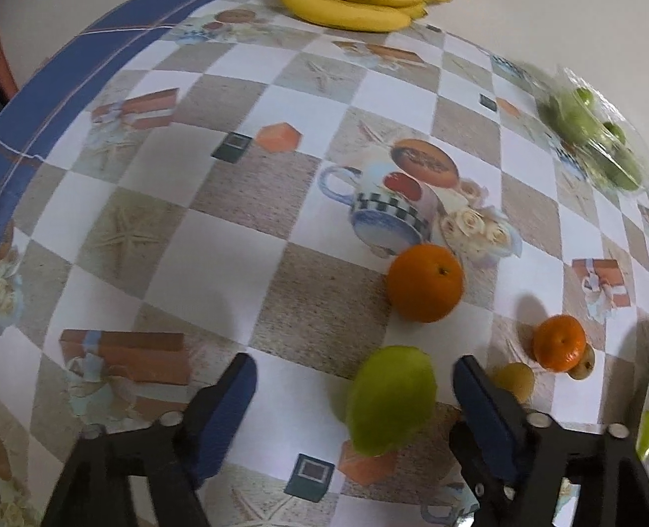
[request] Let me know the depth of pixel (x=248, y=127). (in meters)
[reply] 0.197 m
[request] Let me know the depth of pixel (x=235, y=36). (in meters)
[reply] 0.244 m
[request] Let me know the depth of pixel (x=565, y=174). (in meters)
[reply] 0.227 m
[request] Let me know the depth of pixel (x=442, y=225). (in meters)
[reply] 0.184 m
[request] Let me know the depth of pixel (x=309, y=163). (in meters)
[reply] 0.190 m
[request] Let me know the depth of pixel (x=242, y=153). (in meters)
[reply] 0.188 m
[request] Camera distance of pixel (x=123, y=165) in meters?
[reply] 0.178 m
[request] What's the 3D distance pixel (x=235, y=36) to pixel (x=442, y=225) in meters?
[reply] 0.280 m
